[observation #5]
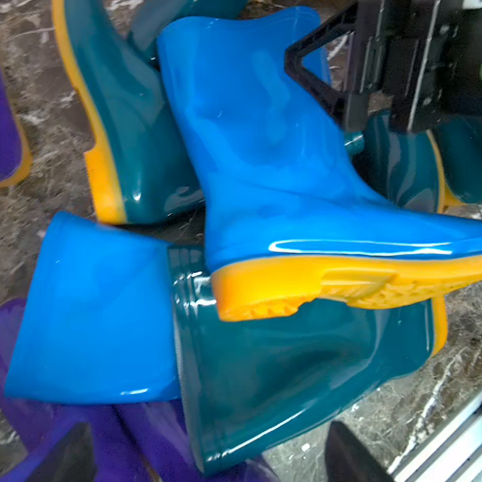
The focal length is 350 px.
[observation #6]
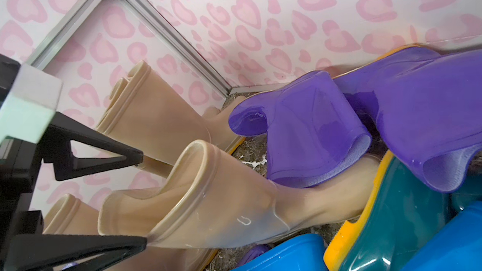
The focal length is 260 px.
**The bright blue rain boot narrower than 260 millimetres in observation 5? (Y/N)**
Y

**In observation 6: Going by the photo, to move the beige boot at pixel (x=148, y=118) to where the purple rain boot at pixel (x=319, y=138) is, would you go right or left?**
right

